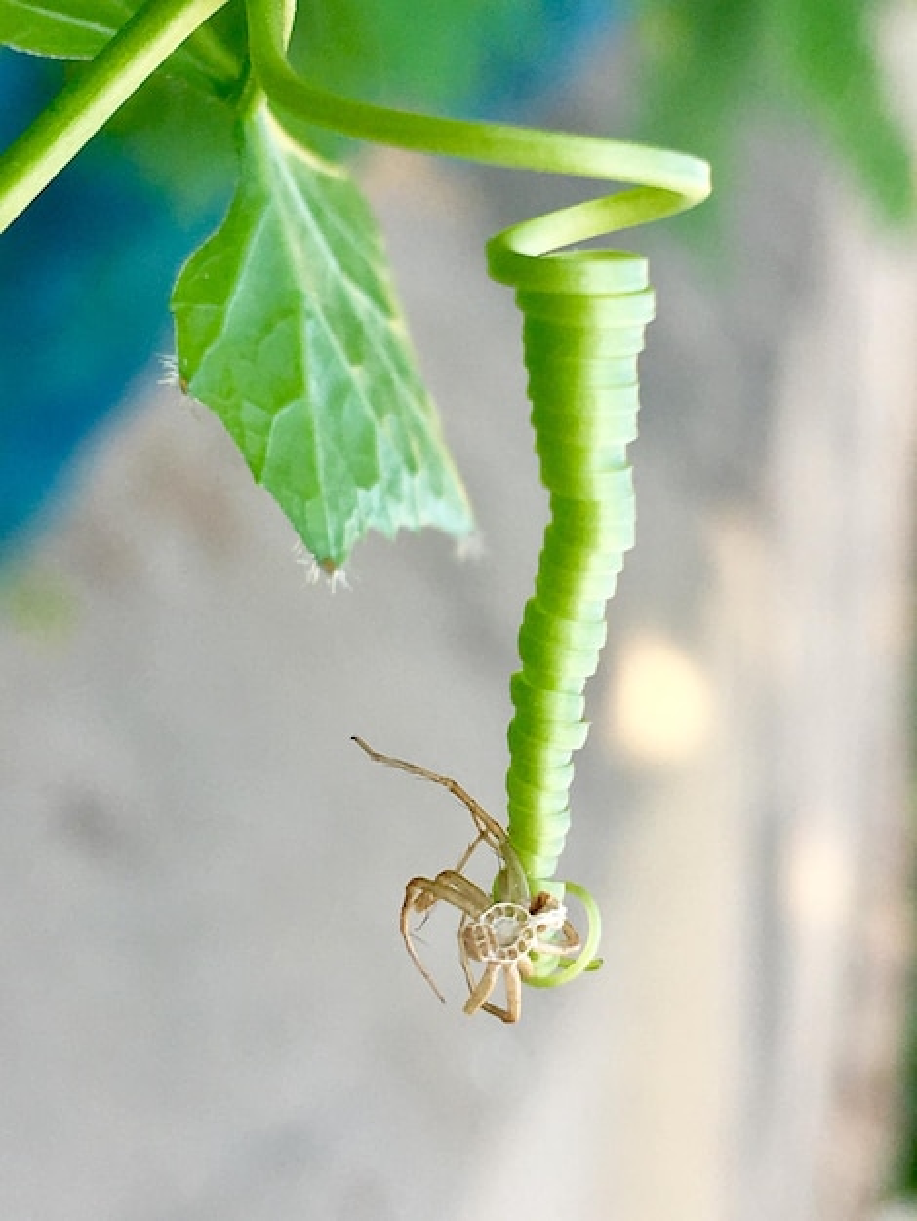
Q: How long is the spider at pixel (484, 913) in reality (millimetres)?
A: 14
